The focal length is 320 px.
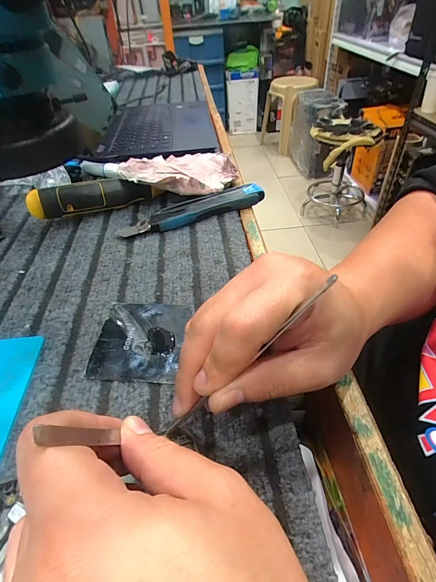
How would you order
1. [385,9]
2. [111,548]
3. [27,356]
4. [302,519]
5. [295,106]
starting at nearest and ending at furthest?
[111,548]
[302,519]
[27,356]
[385,9]
[295,106]

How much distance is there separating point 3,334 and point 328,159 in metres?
1.60

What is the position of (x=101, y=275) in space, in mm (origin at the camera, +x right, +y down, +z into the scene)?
(-118, -16, 327)

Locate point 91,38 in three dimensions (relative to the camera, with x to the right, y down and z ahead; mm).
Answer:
(-386, -769, 986)

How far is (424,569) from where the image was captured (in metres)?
0.16

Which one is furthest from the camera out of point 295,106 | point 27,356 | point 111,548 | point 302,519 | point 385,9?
point 295,106

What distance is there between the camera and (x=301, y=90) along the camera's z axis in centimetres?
233.7

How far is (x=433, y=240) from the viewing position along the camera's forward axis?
293mm

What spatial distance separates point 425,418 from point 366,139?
155.5cm

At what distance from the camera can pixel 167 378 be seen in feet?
0.77

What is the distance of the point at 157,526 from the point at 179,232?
1.022 feet

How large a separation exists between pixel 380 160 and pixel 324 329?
6.301ft

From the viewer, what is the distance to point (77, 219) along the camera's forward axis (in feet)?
1.32

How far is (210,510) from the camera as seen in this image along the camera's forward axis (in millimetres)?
109

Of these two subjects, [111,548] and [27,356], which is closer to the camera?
[111,548]

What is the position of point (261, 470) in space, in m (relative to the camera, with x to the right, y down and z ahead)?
(0.026, 0.106, 0.191)

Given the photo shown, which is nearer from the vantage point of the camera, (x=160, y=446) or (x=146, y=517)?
(x=146, y=517)

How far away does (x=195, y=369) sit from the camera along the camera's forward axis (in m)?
0.18

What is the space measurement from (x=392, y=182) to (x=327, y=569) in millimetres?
1548

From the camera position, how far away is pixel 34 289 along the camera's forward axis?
0.32m

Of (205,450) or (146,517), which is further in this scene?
(205,450)

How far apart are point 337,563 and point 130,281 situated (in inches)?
10.67

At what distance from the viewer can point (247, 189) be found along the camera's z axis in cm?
41.7
